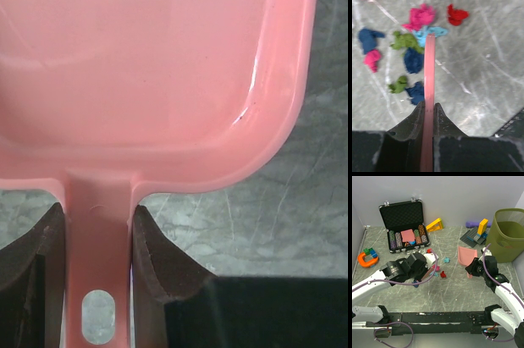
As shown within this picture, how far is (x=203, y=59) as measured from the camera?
0.144 meters

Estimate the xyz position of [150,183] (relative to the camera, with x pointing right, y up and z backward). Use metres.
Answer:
(-0.009, -0.003, -0.130)

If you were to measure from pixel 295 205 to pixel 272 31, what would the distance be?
0.131m

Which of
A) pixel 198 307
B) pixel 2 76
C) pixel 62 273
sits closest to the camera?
pixel 198 307

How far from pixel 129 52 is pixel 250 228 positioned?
0.504ft

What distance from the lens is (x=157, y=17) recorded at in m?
0.138

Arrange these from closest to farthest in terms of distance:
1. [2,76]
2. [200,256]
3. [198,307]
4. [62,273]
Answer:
[198,307]
[62,273]
[2,76]
[200,256]

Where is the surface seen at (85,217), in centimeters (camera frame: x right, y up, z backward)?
(-3.2, -1.6, -12.9)

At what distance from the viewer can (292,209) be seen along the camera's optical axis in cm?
24.5

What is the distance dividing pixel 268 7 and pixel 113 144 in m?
0.077

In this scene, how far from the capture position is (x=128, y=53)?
140 mm

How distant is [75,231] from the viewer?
0.421ft

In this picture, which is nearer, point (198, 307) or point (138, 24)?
point (198, 307)

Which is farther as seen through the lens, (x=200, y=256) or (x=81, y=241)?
(x=200, y=256)

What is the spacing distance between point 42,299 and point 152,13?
108 mm

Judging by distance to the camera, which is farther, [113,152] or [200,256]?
[200,256]

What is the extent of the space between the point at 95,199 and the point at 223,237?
0.477 ft

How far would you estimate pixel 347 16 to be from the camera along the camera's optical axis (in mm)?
236

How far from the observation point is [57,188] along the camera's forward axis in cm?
12.6

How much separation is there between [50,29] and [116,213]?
2.92 inches

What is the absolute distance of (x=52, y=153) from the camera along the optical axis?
0.142 meters

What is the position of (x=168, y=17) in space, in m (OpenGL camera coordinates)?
(-0.003, 0.059, -0.139)

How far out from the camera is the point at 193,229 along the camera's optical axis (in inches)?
10.34
